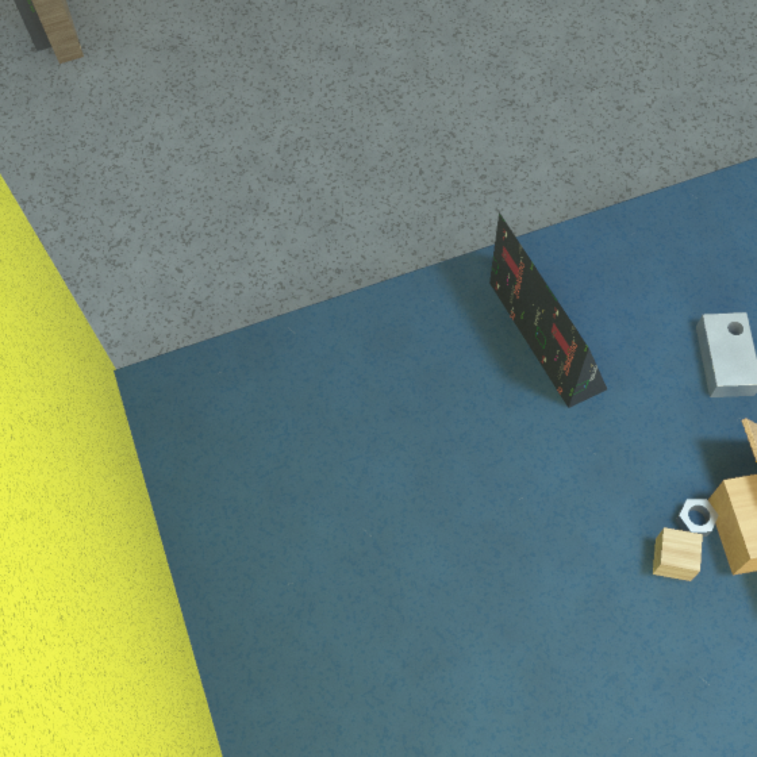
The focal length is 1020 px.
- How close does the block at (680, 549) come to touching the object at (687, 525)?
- 6 mm
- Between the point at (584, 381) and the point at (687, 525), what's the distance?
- 132 mm
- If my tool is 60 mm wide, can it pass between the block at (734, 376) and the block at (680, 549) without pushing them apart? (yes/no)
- yes
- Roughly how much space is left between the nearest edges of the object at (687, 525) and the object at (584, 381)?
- 111 mm
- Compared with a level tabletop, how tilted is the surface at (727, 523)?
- 90°
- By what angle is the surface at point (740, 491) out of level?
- 0°
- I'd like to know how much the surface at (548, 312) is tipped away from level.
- 90°
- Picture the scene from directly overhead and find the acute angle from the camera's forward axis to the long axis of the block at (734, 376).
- 1°
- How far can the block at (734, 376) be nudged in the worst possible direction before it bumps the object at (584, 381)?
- 81 mm
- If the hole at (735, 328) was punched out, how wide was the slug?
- 13 mm
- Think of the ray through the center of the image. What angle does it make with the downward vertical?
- 26°
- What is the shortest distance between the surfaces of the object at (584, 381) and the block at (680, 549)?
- 124 mm
